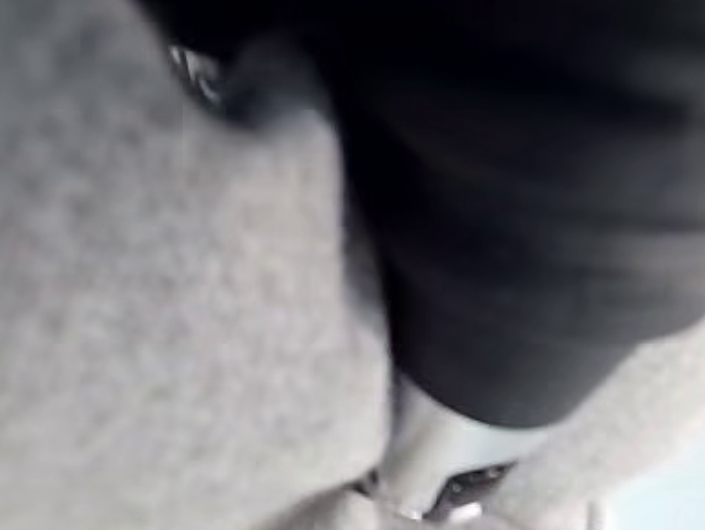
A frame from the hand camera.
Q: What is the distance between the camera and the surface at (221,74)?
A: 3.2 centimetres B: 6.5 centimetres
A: B
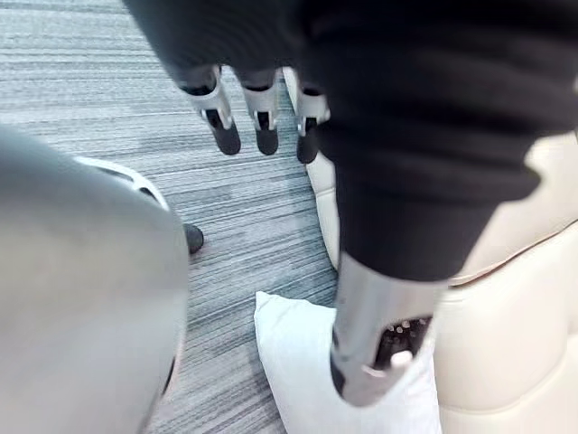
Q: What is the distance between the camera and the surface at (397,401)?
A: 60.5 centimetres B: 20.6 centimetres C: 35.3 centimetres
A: C
